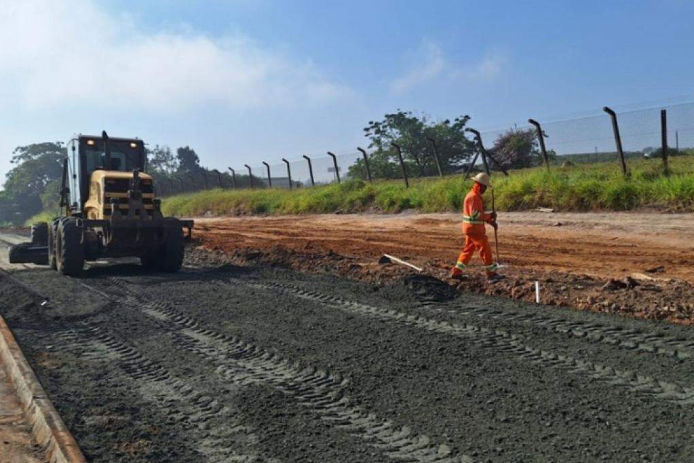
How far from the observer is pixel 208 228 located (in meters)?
25.5

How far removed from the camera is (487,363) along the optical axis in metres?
5.69

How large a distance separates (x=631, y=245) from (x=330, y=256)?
5351 mm

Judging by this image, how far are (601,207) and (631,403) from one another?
1205 cm

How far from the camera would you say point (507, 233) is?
15.1 meters

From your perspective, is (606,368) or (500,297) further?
(500,297)

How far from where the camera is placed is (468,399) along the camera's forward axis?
487 centimetres

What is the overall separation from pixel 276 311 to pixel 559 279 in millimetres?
3777

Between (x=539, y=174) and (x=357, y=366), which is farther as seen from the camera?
(x=539, y=174)

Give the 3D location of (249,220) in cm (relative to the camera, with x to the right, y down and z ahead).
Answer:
(-396, -43, 2821)

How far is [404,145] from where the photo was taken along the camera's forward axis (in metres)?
37.0

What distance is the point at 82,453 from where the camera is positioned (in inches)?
163

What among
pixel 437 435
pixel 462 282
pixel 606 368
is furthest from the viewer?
pixel 462 282

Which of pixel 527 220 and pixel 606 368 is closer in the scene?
pixel 606 368

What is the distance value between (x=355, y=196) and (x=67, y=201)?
1169 cm

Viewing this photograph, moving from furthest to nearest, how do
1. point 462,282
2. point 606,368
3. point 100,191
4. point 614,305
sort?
point 100,191
point 462,282
point 614,305
point 606,368

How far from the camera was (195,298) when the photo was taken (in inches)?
375

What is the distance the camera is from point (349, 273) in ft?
37.3

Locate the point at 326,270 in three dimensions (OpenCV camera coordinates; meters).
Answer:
(-0.35, 0.67, 11.90)

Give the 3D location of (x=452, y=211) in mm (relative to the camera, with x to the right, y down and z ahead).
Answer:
(2993, -571, 19715)

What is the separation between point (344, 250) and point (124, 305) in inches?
236

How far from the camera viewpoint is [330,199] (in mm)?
26041

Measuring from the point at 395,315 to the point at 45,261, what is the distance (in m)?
10.4
